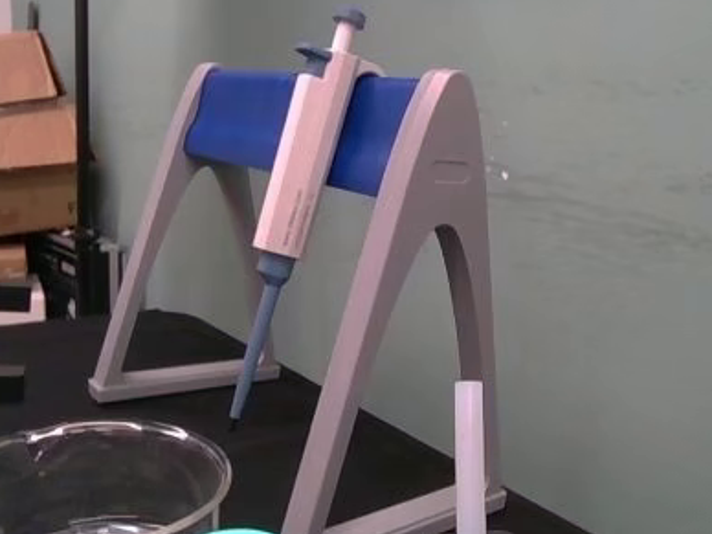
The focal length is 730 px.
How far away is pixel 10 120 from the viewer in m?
1.710

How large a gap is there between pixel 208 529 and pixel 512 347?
2.087 ft

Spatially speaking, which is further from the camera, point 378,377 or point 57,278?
point 57,278

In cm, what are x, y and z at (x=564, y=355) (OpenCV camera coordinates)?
(22.8, 9.7, 77.1)

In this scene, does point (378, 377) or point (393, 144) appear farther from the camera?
point (378, 377)

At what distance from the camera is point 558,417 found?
0.781 m

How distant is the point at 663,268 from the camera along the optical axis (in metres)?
0.671

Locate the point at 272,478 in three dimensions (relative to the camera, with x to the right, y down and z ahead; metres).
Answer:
(-0.056, 0.143, 0.492)

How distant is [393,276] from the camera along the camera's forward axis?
0.374 metres

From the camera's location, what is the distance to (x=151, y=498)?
28.3cm

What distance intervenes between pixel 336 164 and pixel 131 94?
137.4cm

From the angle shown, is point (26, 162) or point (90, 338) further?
point (26, 162)

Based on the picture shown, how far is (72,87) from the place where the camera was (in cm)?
202.5

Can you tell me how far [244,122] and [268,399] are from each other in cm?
23.9

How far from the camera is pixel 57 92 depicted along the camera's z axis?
5.780 feet

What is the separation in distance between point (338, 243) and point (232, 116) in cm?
54.9

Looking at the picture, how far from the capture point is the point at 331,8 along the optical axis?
1.065 metres
